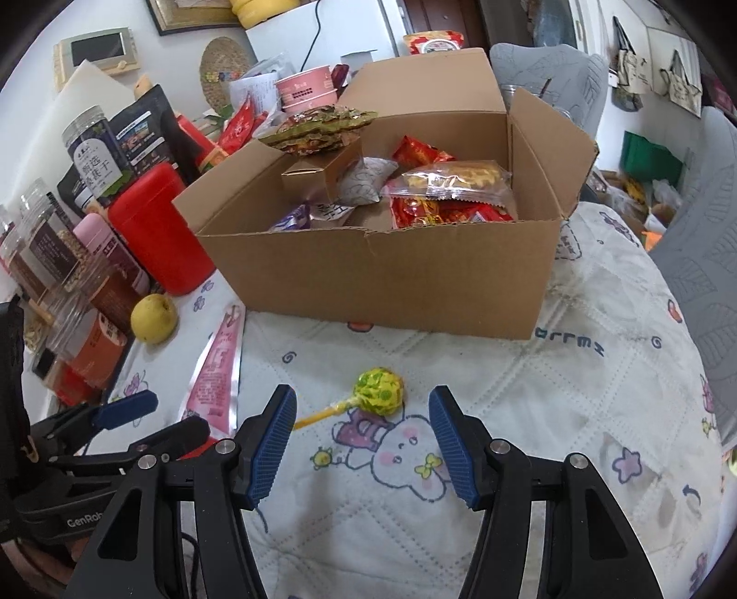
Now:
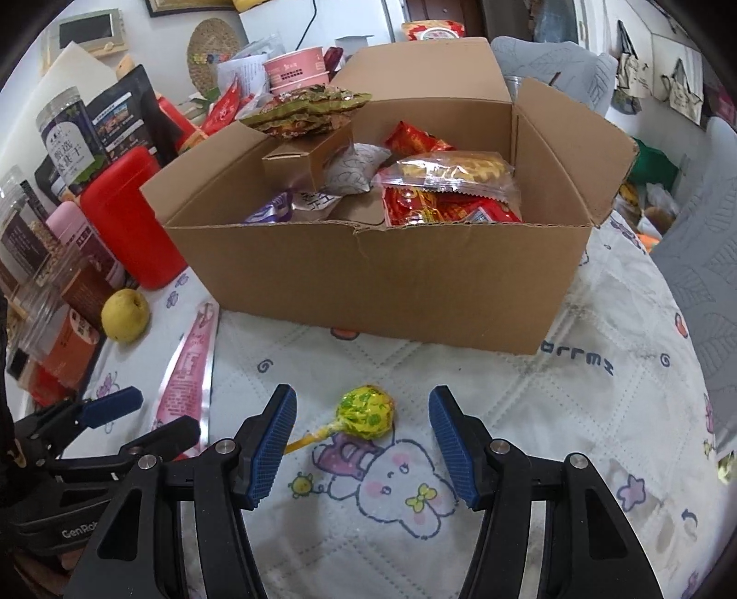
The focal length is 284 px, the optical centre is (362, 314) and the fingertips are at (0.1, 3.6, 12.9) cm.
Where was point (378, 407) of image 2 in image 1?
[389, 384]
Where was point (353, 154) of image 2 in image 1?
[363, 167]
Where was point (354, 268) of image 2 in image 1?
[366, 266]
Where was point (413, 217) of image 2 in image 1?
[418, 223]
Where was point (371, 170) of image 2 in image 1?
[380, 182]
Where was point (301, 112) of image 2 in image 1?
[315, 132]
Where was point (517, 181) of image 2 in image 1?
[512, 186]
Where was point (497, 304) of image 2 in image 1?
[488, 292]
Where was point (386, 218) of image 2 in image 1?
[394, 225]
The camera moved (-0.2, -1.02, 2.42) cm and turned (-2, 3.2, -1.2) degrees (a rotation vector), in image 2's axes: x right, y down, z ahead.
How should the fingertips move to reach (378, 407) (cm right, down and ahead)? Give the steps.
Same point in image 1: (389, 384)
Lens distortion: small
Without the rotation = (389, 384) rotated by (2, -3.2, 1.2) degrees = (372, 374)
Disparity in y = 374 - 407 = -33 px
Pixels from centre = 374 - 314 = 60 px
Depth = (focal length × move down - pixels from centre × move ahead) / disparity = (284 × (-1.02) - 60 × 2.42) / (-33) = (-289.68 - 145.2) / (-33) = -434.88 / (-33) = 13.2 cm
Right of the camera ≈ 0.8 cm
Down from the camera ≈ 4.5 cm
Offset = (right, down, depth) - fingertips = (0.8, 4.5, 13.2) - (0.1, 3.6, 12.9) = (0.7, 0.9, 0.3) cm
Is that point where the fingertips would close? yes
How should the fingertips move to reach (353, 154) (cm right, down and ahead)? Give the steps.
Same point in image 1: (363, 167)
Lens distortion: too large to triangulate
Estimated depth ≈ 25.3 cm
Right of the camera ≈ -1.0 cm
Down from the camera ≈ -16.1 cm
Offset = (right, down, depth) - fingertips = (-1.0, -16.1, 25.3) - (0.1, 3.6, 12.9) = (-1.1, -19.7, 12.4) cm
Is that point where the fingertips would close? no
